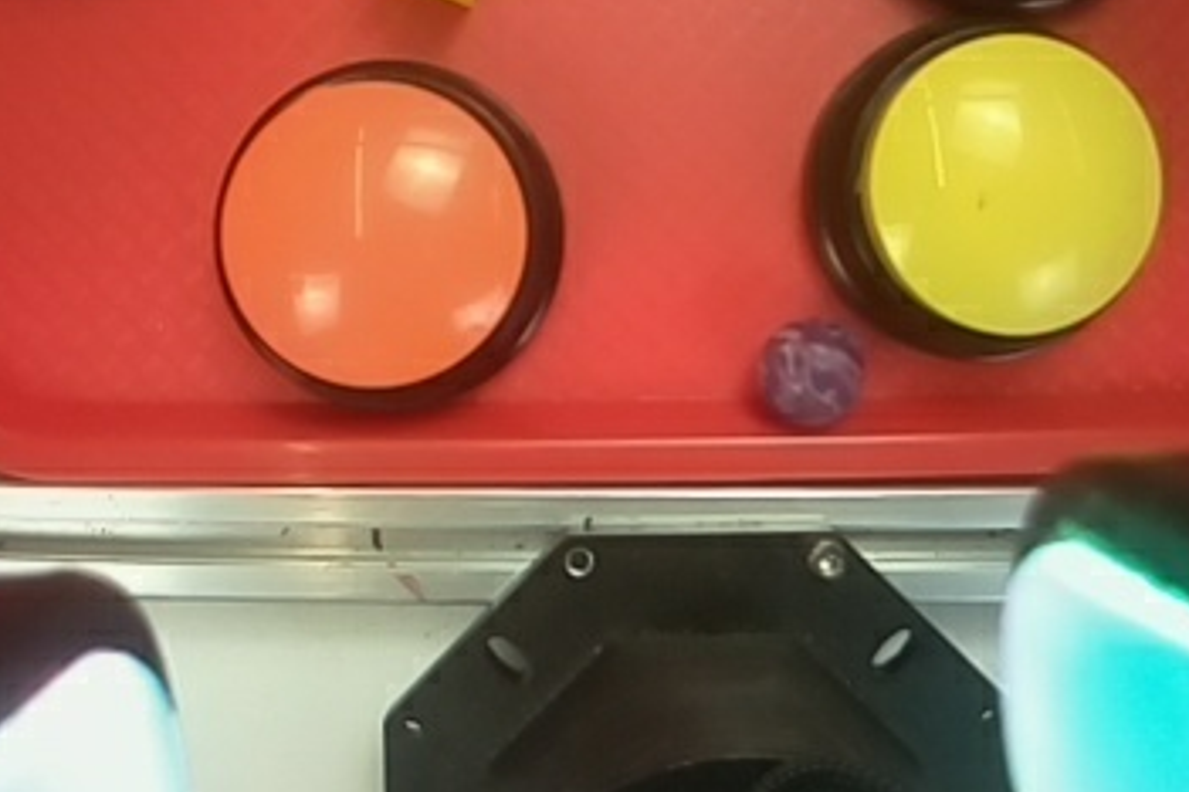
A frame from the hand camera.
Q1. If the picture were rotated 90 degrees clockwise, would the yellow button at (1014, 157) appear above or below the orange button at (381, 238)?
A1. below

Q2. After rotating this photo by 180 degrees, is the orange button at (381, 238) to the left or right of the yellow button at (1014, 157)?
A2. right

